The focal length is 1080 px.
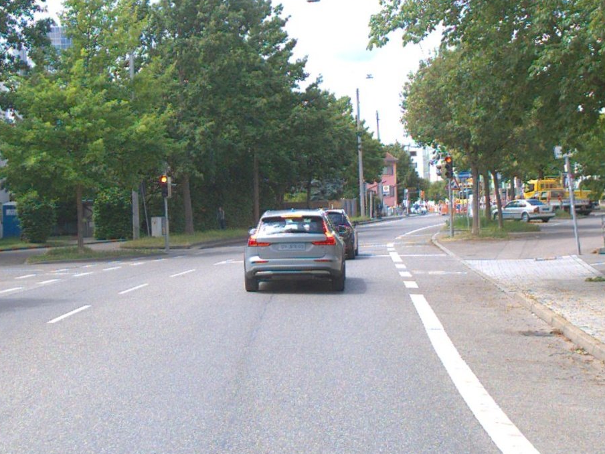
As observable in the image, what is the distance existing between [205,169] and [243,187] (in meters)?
15.2

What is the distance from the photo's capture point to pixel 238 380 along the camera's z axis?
379 inches

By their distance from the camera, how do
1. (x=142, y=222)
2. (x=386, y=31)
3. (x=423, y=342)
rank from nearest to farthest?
(x=423, y=342), (x=386, y=31), (x=142, y=222)

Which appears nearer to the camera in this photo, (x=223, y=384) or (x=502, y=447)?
(x=502, y=447)

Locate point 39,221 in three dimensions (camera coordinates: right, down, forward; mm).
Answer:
(-14216, -248, 57749)

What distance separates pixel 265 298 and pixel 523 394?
9.38 m

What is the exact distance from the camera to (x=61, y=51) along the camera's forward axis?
44.1 meters

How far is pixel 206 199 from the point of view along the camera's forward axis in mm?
70047

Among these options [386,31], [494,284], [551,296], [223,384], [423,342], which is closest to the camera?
[223,384]

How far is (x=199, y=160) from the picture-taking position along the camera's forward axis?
6049 centimetres

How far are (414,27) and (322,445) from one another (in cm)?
1382

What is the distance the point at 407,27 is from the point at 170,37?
1675 inches

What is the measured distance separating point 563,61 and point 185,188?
3878 cm

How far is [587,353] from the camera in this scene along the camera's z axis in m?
12.3

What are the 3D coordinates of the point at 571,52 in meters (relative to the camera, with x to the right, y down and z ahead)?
(4.54, -2.82, 18.64)

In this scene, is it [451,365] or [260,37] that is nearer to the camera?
[451,365]

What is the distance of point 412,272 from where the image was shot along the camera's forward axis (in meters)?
25.0

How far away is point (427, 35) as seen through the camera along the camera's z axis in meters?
20.5

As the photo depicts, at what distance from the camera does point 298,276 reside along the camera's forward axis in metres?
19.8

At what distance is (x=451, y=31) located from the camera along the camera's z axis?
836 inches

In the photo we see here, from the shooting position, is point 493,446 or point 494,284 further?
point 494,284

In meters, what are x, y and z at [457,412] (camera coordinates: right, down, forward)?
(1.20, 1.37, 8.51)

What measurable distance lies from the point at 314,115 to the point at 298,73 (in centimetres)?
332
